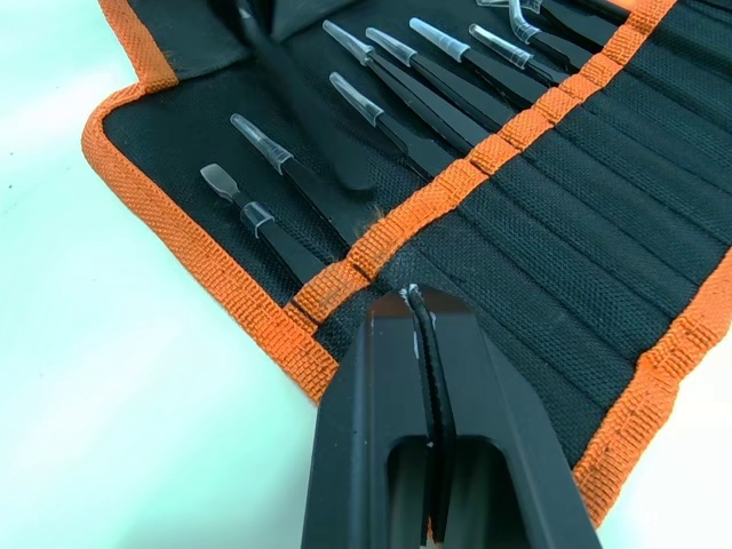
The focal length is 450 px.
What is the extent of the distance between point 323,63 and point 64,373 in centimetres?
12.1

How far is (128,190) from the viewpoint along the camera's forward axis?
12.6 centimetres

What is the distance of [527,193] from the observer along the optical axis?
12.7 cm

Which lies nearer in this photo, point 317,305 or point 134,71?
point 317,305

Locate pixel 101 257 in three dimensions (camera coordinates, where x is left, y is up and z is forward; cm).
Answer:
(6.7, 0.2, 11.5)

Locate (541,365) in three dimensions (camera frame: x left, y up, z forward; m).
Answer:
(-0.041, -0.022, 0.103)

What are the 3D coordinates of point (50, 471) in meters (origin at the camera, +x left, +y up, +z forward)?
(0.064, -0.042, 0.091)

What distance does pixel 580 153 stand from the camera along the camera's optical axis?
13.5 centimetres

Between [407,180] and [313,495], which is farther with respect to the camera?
[407,180]

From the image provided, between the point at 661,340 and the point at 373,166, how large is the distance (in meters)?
0.09

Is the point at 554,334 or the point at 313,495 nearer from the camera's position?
the point at 313,495

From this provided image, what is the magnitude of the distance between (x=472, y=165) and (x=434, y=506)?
9.6 cm

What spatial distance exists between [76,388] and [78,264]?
32mm

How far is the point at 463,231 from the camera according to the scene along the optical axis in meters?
0.12

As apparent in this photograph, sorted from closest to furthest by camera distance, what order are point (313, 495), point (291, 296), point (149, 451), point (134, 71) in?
point (313, 495) < point (149, 451) < point (291, 296) < point (134, 71)

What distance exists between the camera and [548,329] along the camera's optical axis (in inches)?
4.22

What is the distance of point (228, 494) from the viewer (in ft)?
0.29

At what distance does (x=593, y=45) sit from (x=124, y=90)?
0.532 ft

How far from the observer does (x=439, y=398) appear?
0.210 ft

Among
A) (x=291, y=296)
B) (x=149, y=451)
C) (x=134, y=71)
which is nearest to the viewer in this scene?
(x=149, y=451)

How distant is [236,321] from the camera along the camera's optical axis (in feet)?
0.36

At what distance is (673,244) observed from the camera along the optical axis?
0.393 feet
